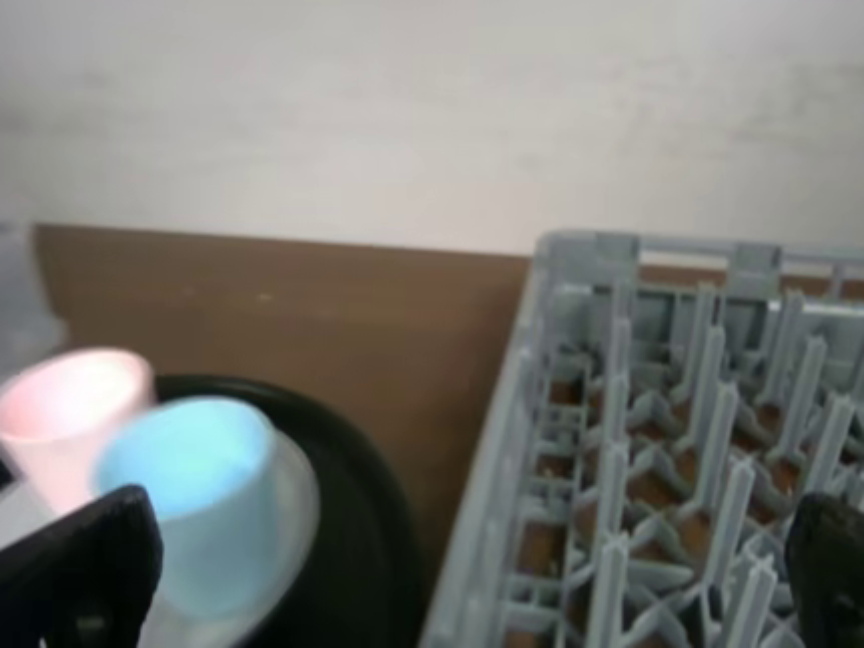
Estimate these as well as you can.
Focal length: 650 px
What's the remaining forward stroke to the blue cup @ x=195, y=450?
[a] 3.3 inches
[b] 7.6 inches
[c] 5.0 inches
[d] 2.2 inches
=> b
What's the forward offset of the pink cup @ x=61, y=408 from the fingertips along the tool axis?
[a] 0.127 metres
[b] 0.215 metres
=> b
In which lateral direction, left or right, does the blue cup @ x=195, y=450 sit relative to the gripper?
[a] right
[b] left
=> b
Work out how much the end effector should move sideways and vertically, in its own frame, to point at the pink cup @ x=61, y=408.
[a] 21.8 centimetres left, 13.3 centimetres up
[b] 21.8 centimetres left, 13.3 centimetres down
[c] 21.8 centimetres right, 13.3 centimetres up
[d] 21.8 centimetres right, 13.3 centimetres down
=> b
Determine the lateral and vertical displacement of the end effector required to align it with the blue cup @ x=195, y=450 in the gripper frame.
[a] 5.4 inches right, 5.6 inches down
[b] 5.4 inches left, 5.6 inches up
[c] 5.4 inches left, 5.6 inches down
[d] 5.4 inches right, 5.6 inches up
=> c
